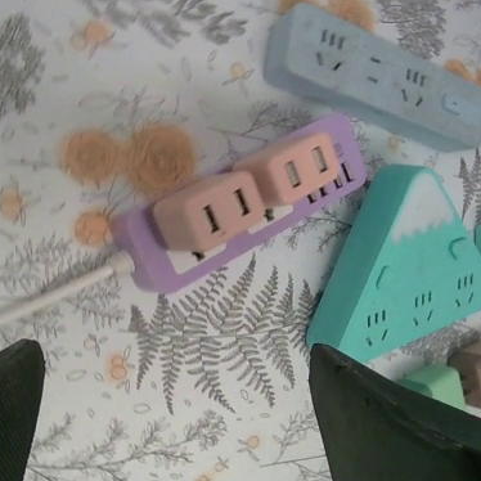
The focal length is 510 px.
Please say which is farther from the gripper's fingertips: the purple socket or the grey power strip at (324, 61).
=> grey power strip
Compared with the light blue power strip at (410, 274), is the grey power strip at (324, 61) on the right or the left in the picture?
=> left
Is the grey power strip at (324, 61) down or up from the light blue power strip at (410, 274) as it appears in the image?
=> up
